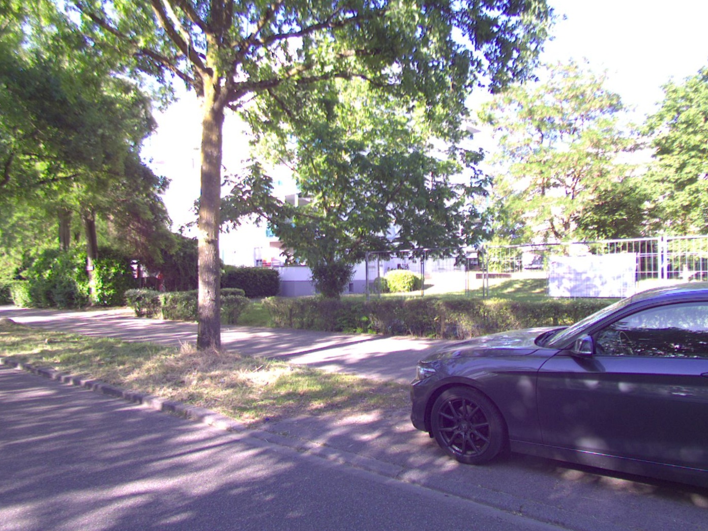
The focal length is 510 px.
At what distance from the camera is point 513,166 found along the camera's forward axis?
89.8 feet

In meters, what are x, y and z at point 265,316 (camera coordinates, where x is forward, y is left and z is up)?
(18.42, 3.23, -1.79)

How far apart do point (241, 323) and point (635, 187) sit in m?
18.9

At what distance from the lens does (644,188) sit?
76.5 feet

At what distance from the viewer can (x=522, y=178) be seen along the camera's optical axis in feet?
81.8

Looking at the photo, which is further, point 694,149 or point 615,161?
point 615,161

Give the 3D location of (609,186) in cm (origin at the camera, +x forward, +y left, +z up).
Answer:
(2176, -1093, 327)

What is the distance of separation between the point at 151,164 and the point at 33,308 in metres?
12.0

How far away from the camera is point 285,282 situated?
3114 centimetres

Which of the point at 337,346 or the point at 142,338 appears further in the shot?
the point at 142,338

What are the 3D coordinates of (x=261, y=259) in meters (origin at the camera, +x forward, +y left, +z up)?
(34.91, 6.39, 0.39)

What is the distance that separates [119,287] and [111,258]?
4.66ft

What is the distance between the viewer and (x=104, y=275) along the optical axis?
23.5 metres

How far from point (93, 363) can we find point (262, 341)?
12.5 ft

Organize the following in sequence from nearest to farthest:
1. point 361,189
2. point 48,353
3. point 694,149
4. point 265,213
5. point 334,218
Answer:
point 48,353 < point 334,218 < point 361,189 < point 265,213 < point 694,149

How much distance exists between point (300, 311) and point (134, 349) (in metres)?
4.77

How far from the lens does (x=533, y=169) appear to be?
25.1 metres

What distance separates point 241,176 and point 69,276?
14.4 meters

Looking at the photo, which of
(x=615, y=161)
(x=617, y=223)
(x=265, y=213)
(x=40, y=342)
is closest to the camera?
(x=40, y=342)

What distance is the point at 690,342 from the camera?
4.47m

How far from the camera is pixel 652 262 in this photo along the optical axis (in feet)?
131

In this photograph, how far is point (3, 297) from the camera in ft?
104

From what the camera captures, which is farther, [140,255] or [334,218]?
[140,255]
